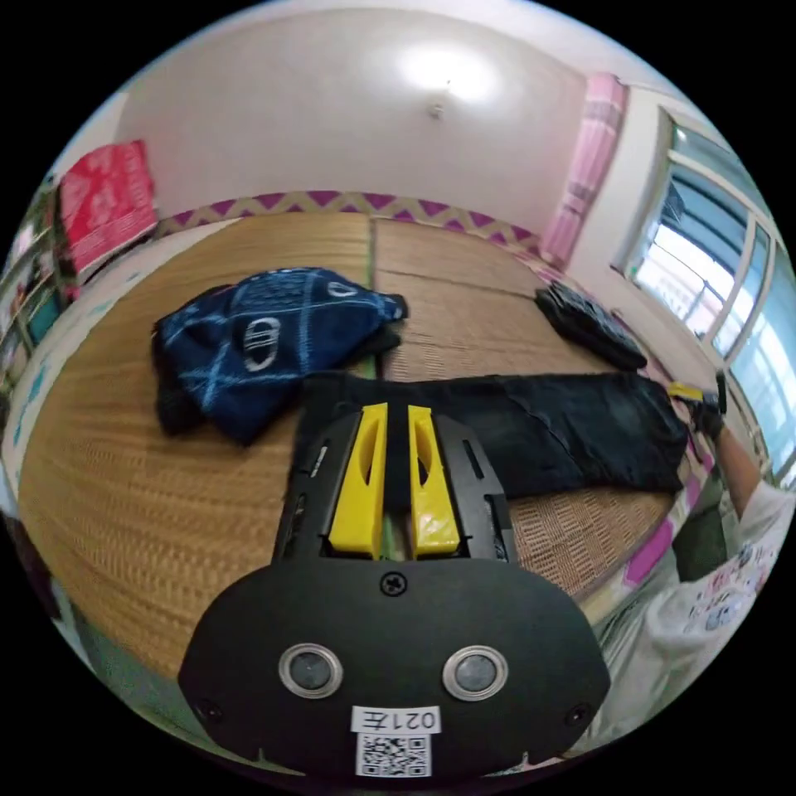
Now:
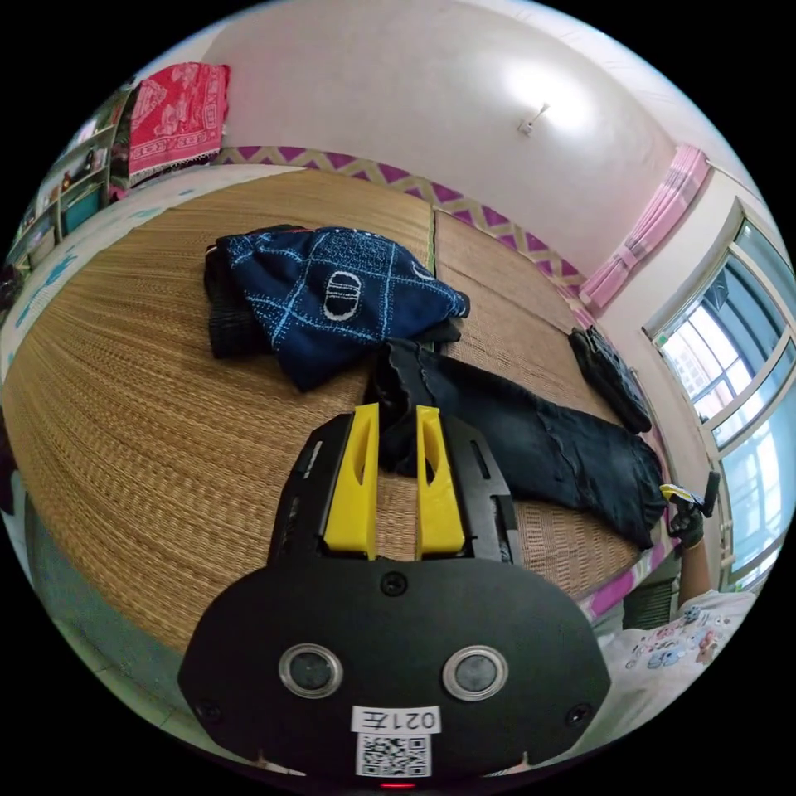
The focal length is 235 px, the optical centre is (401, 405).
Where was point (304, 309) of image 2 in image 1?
[230, 369]
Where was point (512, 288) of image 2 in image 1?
[463, 270]
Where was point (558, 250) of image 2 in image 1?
[505, 219]
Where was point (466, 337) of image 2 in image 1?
[412, 337]
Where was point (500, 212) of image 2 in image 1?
[436, 201]
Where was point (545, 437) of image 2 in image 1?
[524, 419]
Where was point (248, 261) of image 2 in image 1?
[178, 338]
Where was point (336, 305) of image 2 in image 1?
[256, 355]
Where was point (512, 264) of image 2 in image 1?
[461, 246]
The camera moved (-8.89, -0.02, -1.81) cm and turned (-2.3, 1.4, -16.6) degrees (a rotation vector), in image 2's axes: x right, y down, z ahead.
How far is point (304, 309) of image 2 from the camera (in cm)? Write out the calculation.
Match in image 1: (230, 369)
Lens distortion: too large to triangulate
Depth ≈ 27.5 cm
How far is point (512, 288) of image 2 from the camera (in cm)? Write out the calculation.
Match in image 1: (463, 270)
Lens distortion: too large to triangulate
Depth ≈ 88.9 cm
